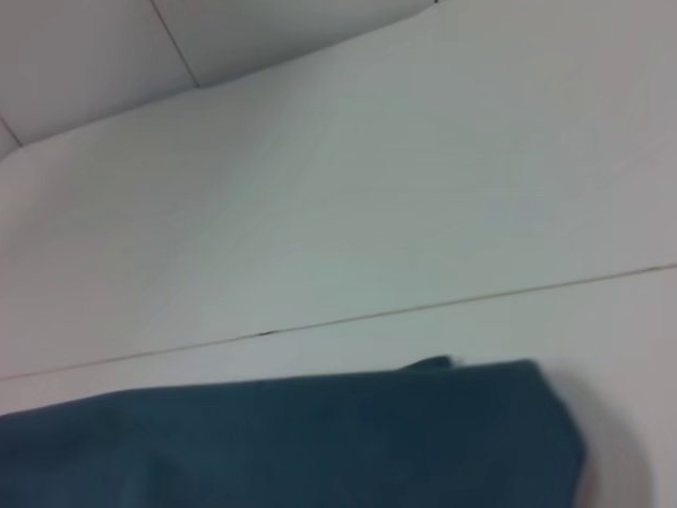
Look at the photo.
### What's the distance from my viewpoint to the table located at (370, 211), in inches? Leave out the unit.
21.3

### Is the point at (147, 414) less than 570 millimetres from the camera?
yep

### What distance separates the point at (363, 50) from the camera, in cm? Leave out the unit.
86.7

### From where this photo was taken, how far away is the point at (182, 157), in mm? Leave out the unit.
818

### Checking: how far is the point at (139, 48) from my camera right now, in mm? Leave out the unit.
1002

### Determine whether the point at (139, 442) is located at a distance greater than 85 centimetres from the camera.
nope

